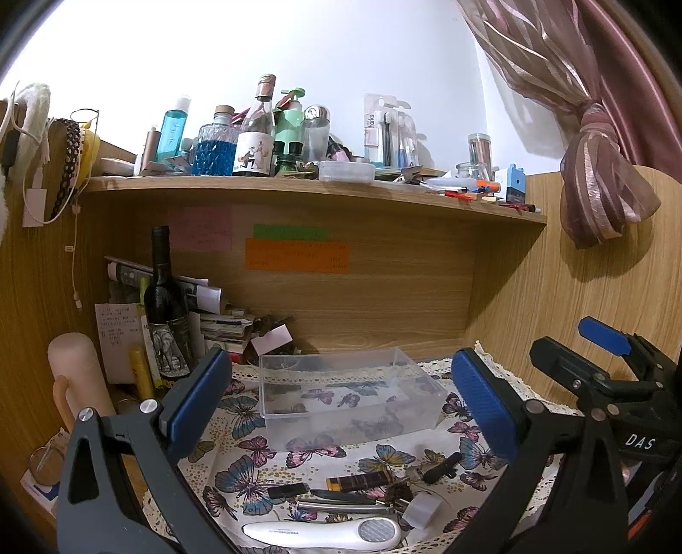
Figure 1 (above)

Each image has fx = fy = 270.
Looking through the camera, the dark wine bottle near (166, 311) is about 0.309 meters away.
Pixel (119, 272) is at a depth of 0.327 meters.
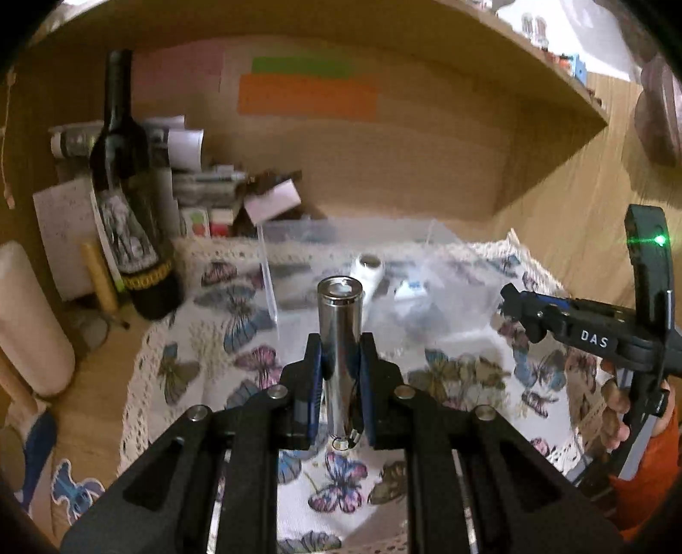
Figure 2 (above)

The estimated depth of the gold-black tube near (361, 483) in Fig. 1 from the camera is 0.240 meters.
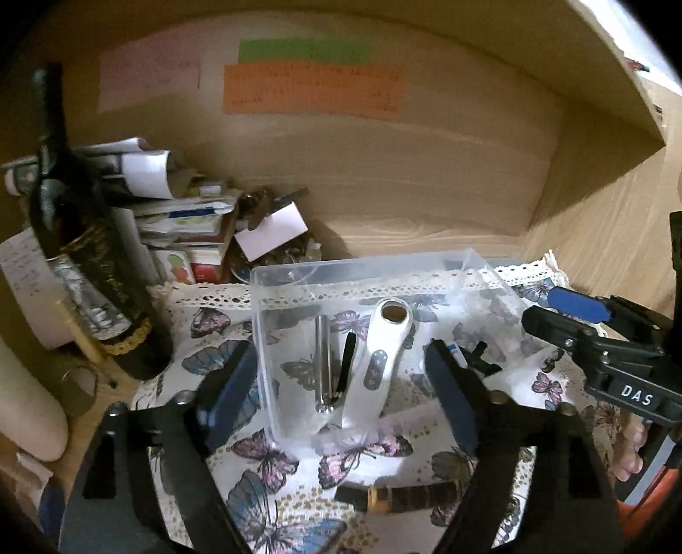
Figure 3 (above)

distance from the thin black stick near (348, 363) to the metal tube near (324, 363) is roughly 0.024 meters
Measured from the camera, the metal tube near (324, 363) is 0.231 meters away.
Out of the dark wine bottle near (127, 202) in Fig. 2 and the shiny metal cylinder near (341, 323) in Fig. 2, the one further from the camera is the dark wine bottle.
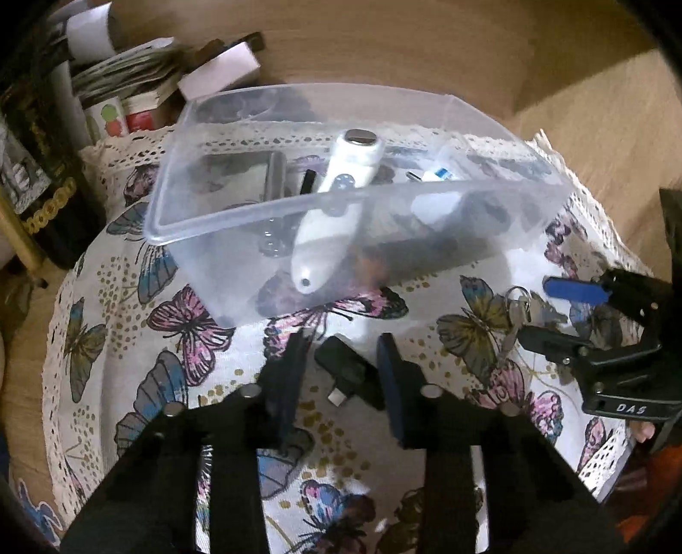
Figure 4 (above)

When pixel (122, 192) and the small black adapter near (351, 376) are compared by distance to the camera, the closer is the small black adapter near (351, 376).
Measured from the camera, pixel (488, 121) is 0.190 meters away.
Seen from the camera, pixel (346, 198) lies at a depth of 0.080 meters.
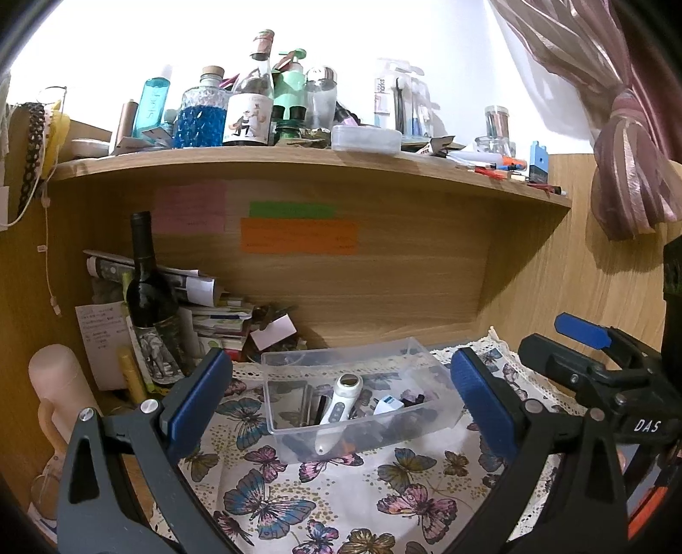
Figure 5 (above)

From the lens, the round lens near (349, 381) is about 0.381 meters away.
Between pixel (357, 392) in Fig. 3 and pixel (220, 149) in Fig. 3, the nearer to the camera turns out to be pixel (357, 392) in Fig. 3.
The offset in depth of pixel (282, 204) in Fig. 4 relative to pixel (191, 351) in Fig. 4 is -0.040 meters.
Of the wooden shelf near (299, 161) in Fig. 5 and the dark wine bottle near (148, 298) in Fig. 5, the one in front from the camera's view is the wooden shelf.
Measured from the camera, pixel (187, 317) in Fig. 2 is 0.249 meters away.
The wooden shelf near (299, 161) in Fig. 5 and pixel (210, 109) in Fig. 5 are 0.129 meters apart.
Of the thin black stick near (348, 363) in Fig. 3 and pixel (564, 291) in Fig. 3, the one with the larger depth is the thin black stick near (348, 363) in Fig. 3.
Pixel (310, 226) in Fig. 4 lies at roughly 0.086 meters from the camera.
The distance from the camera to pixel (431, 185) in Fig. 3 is 0.343 meters.
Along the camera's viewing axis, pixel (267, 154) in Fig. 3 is 0.278 meters out.
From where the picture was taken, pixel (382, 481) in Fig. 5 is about 0.240 meters away.
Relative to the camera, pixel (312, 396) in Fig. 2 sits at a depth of 0.078 meters.
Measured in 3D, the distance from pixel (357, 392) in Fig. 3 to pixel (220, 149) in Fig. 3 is 0.294 meters.
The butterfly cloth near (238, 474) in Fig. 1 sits 0.236 meters from the camera.
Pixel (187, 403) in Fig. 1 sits 0.067 meters from the camera.
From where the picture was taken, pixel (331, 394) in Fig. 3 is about 0.210 meters away.
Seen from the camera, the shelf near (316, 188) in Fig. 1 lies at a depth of 0.292 meters.
